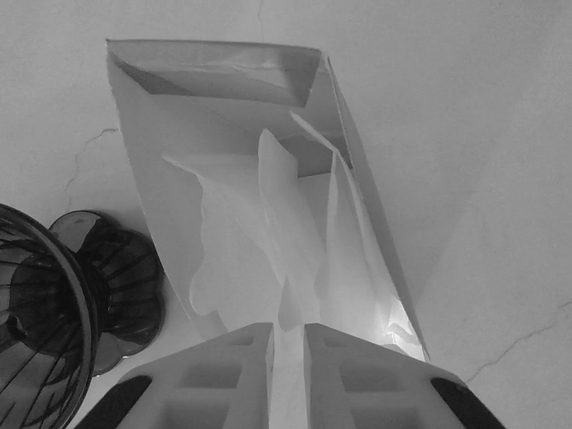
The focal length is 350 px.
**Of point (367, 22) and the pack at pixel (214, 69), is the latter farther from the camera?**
no

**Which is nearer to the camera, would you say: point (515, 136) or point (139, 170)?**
point (139, 170)

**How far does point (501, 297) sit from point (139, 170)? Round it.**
20 cm

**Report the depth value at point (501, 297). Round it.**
19 cm

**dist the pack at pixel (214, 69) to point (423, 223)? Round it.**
16 cm

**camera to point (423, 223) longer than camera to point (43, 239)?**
yes

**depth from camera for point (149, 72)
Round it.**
8 cm

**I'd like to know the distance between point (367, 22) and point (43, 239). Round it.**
20 cm

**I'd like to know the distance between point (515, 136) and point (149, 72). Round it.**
19 cm

